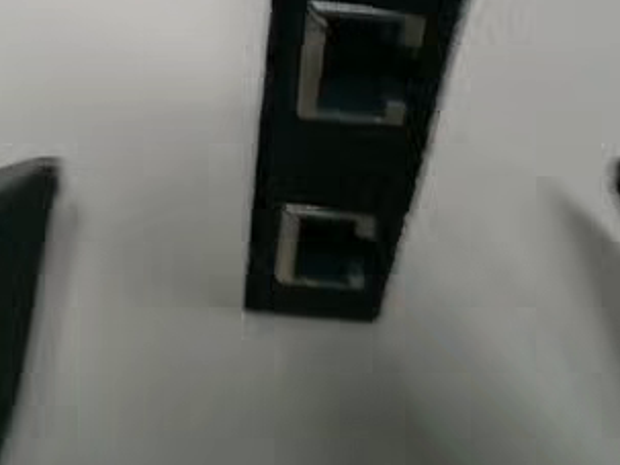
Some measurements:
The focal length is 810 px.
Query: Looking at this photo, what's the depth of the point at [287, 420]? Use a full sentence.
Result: From the viewpoint of this photo, the point at [287, 420] is 9.8 centimeters away.
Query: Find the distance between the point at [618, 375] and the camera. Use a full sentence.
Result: The camera depth at the point at [618, 375] is 10.3 centimeters.
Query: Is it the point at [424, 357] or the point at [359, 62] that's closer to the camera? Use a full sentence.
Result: In the comparison between the point at [424, 357] and the point at [359, 62], the closer to the camera is the point at [359, 62].
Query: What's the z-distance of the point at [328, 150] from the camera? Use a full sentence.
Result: The range from the camera to the point at [328, 150] is 8.4 centimeters.
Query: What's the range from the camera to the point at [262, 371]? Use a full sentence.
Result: The distance from the camera to the point at [262, 371] comes out to 10.2 centimeters.
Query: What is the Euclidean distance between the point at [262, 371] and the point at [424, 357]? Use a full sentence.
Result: The point at [262, 371] and the point at [424, 357] are 2.0 centimeters apart.
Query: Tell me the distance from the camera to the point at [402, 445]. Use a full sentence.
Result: The distance between the lens and the point at [402, 445] is 9.7 centimeters.
